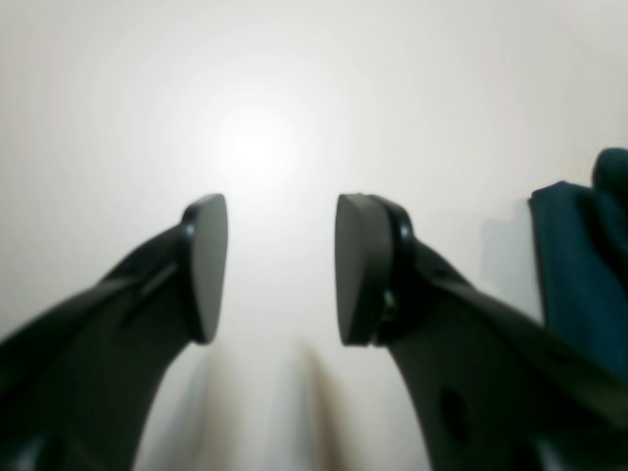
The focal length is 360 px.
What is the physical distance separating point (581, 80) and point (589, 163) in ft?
0.218

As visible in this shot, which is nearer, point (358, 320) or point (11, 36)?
point (358, 320)

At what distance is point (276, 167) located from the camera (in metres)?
0.205

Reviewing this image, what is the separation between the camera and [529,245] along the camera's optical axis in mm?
211

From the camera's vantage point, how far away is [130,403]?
0.226 ft

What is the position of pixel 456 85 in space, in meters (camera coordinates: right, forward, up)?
(0.093, 0.242, 0.099)

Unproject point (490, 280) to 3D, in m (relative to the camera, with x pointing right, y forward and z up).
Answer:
(0.095, 0.201, -0.024)

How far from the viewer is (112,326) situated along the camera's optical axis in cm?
6.1

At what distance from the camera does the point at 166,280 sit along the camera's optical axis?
7.7cm

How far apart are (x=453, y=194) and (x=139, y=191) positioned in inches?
7.06

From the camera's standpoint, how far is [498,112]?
0.785 feet

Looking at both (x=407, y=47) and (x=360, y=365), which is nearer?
(x=360, y=365)

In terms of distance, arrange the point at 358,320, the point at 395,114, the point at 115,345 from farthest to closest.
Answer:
the point at 395,114 → the point at 358,320 → the point at 115,345

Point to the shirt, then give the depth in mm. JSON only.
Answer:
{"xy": [611, 274], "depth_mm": 185}

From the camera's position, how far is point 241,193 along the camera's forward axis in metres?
0.197

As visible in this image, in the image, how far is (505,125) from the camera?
9.31 inches

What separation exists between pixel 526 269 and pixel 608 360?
0.179 ft

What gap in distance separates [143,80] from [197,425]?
0.197 metres
